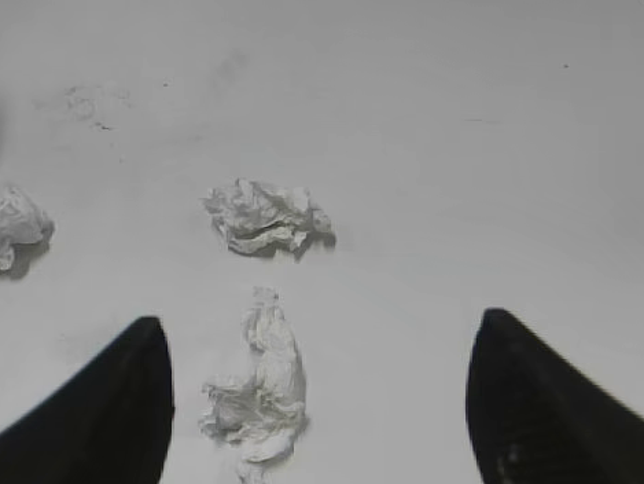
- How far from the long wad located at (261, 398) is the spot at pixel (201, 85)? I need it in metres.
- Roughly 0.229 m in a straight line.
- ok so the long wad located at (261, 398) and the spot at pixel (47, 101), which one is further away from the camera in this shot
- The spot at pixel (47, 101), by depth.
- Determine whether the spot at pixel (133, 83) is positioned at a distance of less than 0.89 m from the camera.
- Yes.
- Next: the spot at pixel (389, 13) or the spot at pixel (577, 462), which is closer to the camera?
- That would be the spot at pixel (577, 462).
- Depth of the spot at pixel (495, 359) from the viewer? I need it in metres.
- Maybe 0.106 m.
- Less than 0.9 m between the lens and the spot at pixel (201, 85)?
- Yes.
